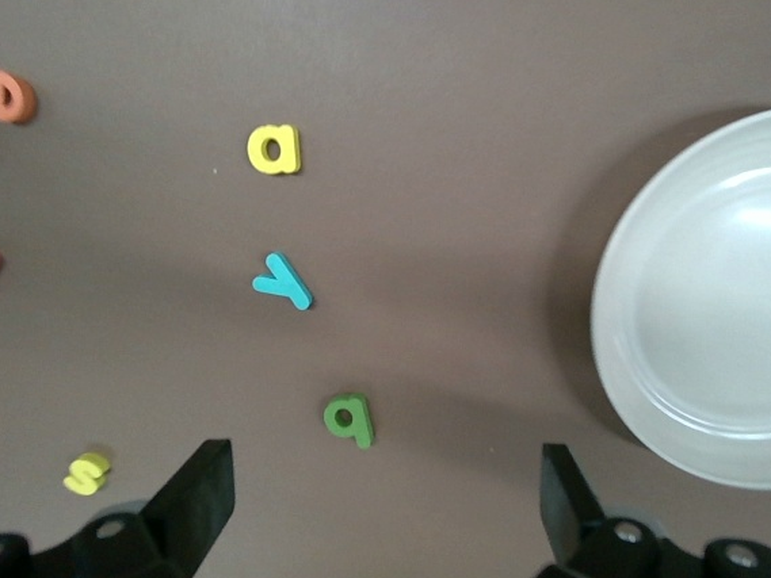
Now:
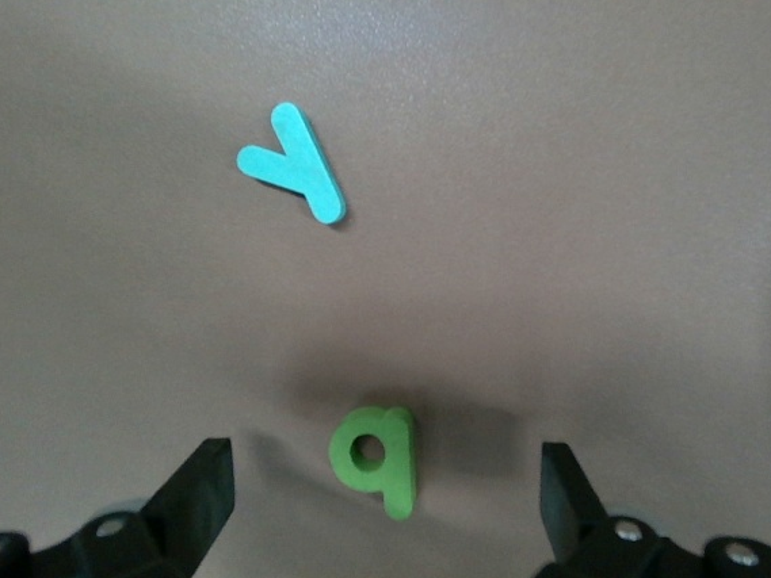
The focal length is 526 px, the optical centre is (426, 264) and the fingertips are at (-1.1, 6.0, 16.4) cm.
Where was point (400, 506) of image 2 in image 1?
[365, 442]
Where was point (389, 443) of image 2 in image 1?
[353, 412]
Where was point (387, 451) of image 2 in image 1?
[354, 416]
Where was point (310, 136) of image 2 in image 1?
[288, 269]
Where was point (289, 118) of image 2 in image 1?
[276, 260]
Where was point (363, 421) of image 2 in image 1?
[339, 402]
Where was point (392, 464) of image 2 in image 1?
[357, 422]
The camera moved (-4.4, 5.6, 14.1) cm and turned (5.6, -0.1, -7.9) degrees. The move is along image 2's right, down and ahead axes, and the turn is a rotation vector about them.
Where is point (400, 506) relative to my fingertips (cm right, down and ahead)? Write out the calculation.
Same point in image 1: (365, 442)
Lens distortion: small
Corrected for the turn = (365, 442) rotated by (-5.6, 0.1, 7.9) degrees = (335, 491)
Parallax in x = 335 − 400 = -65 px
Pixels from centre = 335 − 426 = -91 px
Depth = (focal length × move right − pixels from centre × move ahead) ÷ parallax = (526 × (-4.4) − (-91) × 14.1) ÷ (-65) = (-2314.4 − (-1283.1)) ÷ (-65) = -1031.3 ÷ (-65) = 15.9 cm
Right of the camera = (x − centre x) × depth ÷ focal length = (400 − 426) × 15.9 ÷ 526 = -0.8 cm
Down from the camera = (y − centre y) × depth ÷ focal length = (506 − 264) × 15.9 ÷ 526 = 7.3 cm
Offset = (right, down, depth) − fingertips = (-0.8, 7.3, 15.9) − (-1.1, 6.0, 16.4) = (0.3, 1.3, -0.5) cm
Between the fingers? maybe
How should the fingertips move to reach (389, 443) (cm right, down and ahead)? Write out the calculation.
Same point in image 1: (353, 412)
Lens distortion: small
Corrected for the turn = (353, 412) rotated by (-5.6, 0.1, 7.9) degrees = (328, 457)
Parallax in x = 328 − 389 = -61 px
Pixels from centre = 328 − 426 = -98 px
Depth = (focal length × move right − pixels from centre × move ahead) ÷ parallax = (526 × (-4.4) − (-98) × 14.1) ÷ (-61) = (-2314.4 − (-1381.8)) ÷ (-61) = -932.6 ÷ (-61) = 15.3 cm
Right of the camera = (x − centre x) × depth ÷ focal length = (389 − 426) × 15.3 ÷ 526 = -1.1 cm
Down from the camera = (y − centre y) × depth ÷ focal length = (443 − 264) × 15.3 ÷ 526 = 5.2 cm
Offset = (right, down, depth) − fingertips = (-1.1, 5.2, 15.3) − (-1.1, 6.0, 16.4) = (0.0, -0.8, -1.1) cm
Between the fingers? yes
